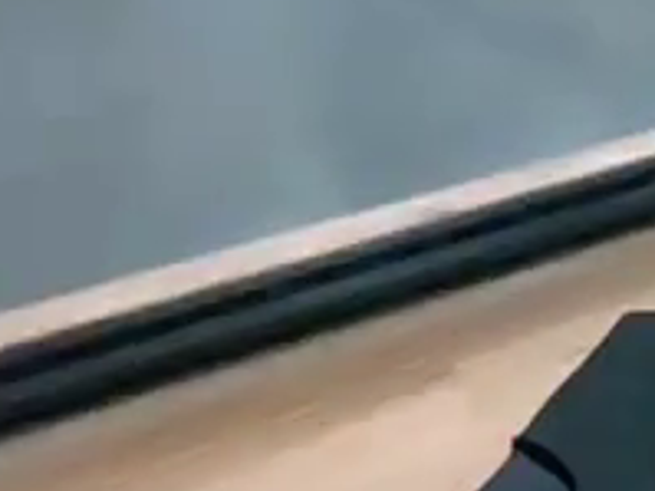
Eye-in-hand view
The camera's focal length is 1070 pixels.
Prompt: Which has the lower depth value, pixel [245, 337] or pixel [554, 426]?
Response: pixel [554, 426]

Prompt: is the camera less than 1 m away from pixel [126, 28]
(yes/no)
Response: no

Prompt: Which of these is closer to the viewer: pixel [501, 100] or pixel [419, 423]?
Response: pixel [419, 423]

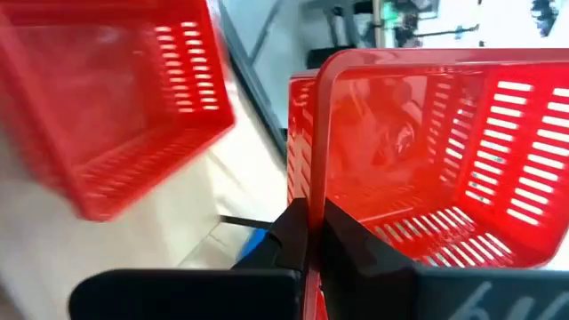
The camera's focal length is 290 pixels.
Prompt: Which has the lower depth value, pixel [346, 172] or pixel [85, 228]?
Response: pixel [346, 172]

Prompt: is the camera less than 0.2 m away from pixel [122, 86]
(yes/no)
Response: no

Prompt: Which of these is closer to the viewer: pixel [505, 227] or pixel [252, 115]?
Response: pixel [505, 227]

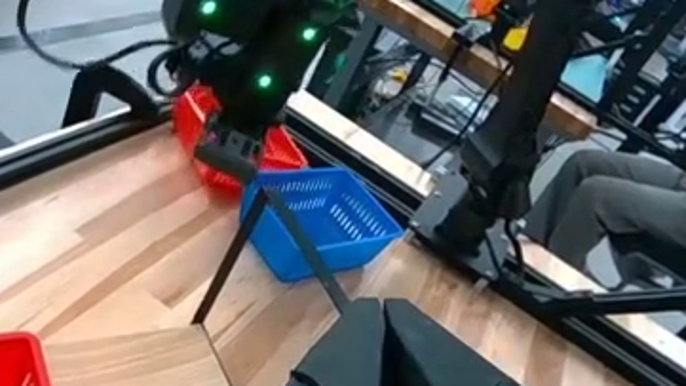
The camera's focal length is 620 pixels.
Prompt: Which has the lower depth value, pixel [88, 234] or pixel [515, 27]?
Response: pixel [88, 234]

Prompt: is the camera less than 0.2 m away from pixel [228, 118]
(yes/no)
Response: no

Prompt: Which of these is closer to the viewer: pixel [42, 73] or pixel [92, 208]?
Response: pixel [92, 208]

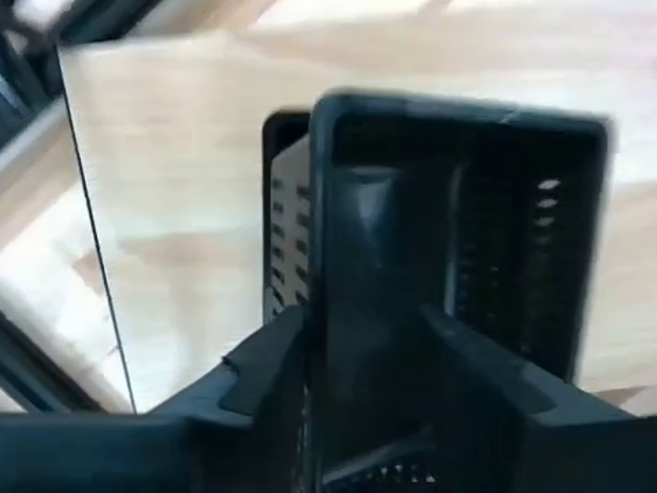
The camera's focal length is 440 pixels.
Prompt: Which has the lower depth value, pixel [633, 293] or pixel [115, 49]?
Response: pixel [115, 49]

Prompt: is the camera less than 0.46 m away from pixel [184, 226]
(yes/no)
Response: yes

